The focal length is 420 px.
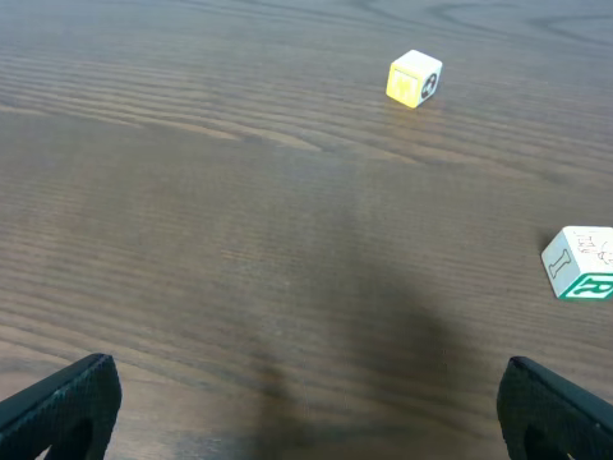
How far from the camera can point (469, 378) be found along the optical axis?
20.8 cm

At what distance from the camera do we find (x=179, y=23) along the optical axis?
0.42 meters

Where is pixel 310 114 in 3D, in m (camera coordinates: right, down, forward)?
(0.004, -0.093, 0.333)

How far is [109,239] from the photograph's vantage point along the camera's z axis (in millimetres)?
253

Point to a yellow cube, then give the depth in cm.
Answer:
[414, 79], 32.6 cm

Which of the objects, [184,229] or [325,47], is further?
[325,47]

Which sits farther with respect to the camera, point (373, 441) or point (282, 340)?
point (282, 340)

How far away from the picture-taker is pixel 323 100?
34.6 cm

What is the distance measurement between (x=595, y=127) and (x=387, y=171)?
0.19m

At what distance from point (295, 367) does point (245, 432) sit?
38mm

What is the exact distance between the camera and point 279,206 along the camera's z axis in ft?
0.90

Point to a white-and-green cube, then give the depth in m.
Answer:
(586,263), 0.217 m

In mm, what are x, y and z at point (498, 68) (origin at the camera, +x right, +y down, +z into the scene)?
(179, -151, 385)

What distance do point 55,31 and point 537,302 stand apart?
0.48 meters

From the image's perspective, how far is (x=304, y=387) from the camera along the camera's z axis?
20.3cm

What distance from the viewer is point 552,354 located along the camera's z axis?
0.22 meters

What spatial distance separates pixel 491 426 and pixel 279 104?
26.8 cm

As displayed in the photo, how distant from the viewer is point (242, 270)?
243 mm

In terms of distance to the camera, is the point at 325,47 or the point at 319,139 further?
the point at 325,47
